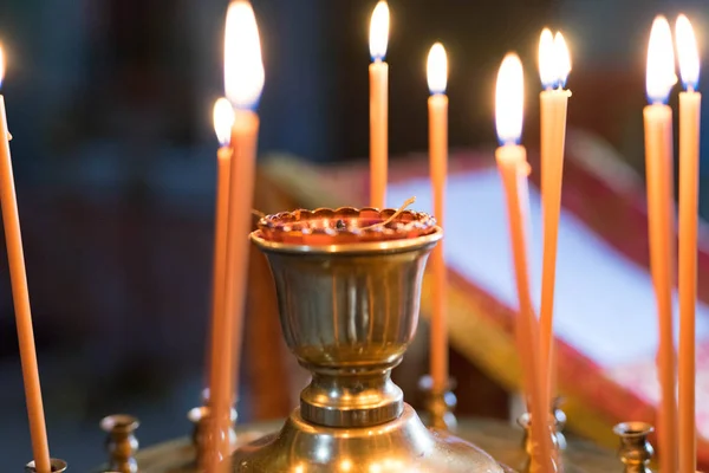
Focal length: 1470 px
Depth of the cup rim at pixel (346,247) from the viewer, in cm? 51.0 cm
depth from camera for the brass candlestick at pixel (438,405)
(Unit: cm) 70.2 cm
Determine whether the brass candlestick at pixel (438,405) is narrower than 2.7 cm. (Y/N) Y
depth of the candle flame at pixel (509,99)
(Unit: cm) 56.3 cm
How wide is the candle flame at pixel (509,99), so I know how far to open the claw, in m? 0.011 m
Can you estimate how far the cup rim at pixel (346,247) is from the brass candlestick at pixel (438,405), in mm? 212 mm
